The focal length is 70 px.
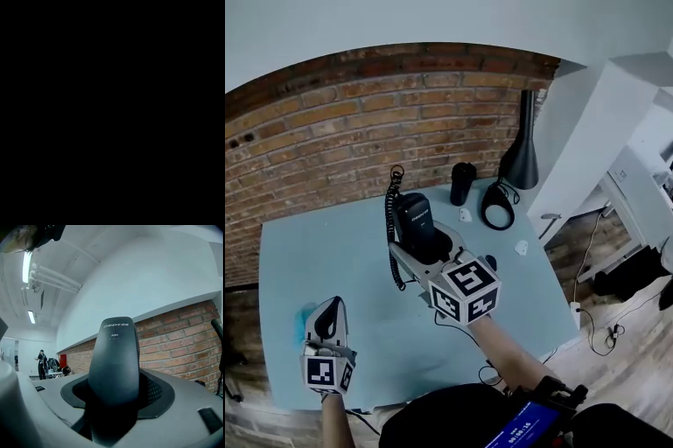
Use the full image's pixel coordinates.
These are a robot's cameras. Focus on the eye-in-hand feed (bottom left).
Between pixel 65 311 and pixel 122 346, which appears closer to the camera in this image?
pixel 122 346

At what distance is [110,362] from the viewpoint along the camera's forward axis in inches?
2.91

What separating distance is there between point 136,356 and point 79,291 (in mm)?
1851

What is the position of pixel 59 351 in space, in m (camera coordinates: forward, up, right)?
(2.527, -0.682, -2.312)

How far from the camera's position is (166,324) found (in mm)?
373

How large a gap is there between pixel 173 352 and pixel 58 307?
3.488m

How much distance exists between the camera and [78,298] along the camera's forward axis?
4.090ft

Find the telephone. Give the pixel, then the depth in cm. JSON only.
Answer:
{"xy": [113, 368], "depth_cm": 7.0}

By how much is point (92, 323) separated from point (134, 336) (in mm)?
692

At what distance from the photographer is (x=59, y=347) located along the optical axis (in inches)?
97.18

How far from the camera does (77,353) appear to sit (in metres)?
1.278

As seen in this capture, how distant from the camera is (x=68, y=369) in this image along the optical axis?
4.164 feet

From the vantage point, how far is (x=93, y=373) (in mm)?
71

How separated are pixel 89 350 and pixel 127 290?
906 millimetres

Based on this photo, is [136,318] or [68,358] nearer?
[136,318]

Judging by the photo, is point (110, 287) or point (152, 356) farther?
point (110, 287)

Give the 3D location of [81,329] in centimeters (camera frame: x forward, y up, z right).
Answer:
(91.2, 9.7, -43.1)

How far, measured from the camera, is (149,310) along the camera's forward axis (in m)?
0.340
